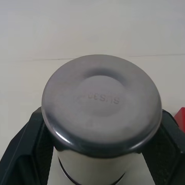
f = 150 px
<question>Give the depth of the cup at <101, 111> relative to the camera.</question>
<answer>6.0 cm</answer>
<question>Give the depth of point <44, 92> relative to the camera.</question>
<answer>6.6 cm</answer>
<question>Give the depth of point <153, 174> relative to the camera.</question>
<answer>7.5 cm</answer>
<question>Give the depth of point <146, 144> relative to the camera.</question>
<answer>6.2 cm</answer>
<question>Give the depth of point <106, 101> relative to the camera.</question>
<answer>6.2 cm</answer>
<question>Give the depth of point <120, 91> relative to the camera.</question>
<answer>6.5 cm</answer>
